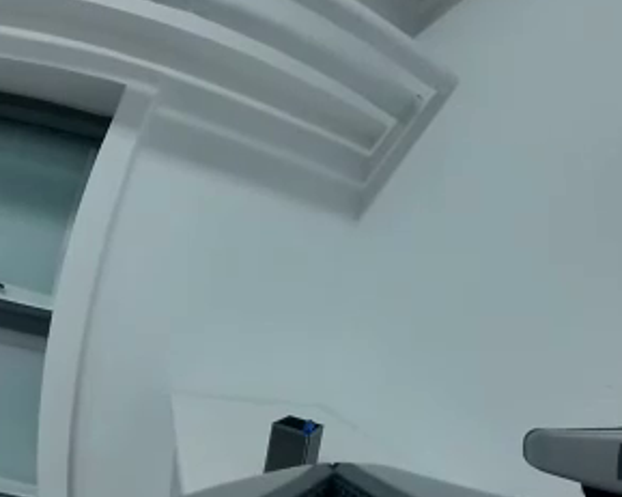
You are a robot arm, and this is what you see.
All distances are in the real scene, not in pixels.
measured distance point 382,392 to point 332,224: 0.70 metres
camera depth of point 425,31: 1.47 metres
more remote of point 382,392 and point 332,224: point 332,224
